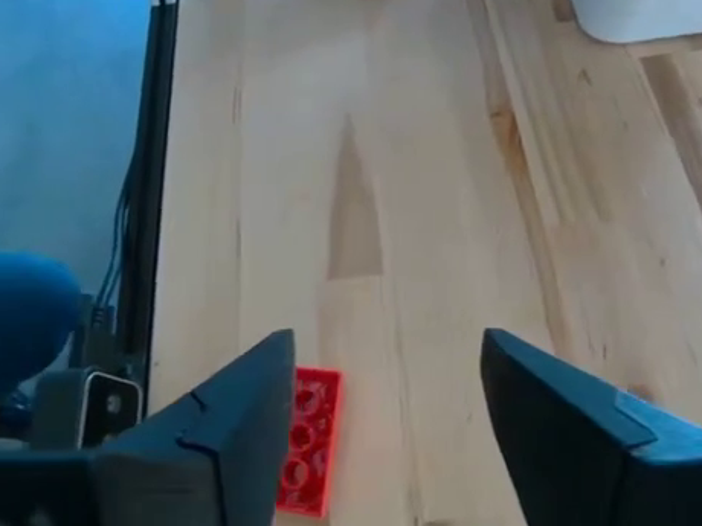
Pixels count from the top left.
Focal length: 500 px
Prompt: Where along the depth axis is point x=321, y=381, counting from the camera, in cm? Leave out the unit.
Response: 23.8

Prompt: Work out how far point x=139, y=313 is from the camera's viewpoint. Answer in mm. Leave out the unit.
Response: 281

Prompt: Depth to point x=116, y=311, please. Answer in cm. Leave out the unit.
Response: 28.2

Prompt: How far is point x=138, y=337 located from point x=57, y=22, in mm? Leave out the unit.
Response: 1606

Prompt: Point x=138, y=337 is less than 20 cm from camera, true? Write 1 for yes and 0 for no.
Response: 0

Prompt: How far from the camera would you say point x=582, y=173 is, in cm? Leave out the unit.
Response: 29.5

